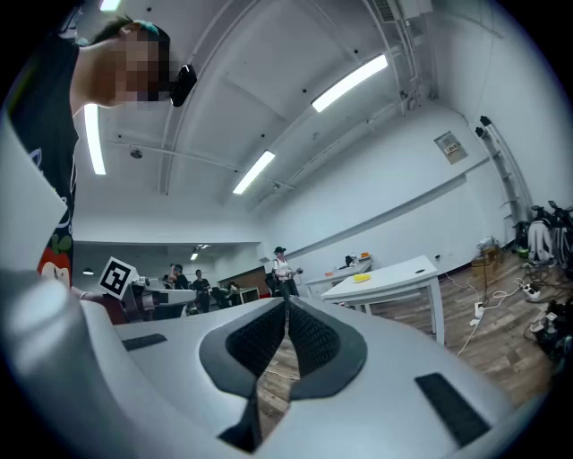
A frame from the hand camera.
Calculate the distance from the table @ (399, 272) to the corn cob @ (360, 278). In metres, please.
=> 0.332 metres.
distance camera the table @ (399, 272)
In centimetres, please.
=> 78.7 centimetres.
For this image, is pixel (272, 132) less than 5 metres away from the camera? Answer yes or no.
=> Yes.
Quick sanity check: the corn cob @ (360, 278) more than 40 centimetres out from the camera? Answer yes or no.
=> Yes.
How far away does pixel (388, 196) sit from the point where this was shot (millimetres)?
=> 2087 millimetres.
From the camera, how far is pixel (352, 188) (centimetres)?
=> 255.1 centimetres.
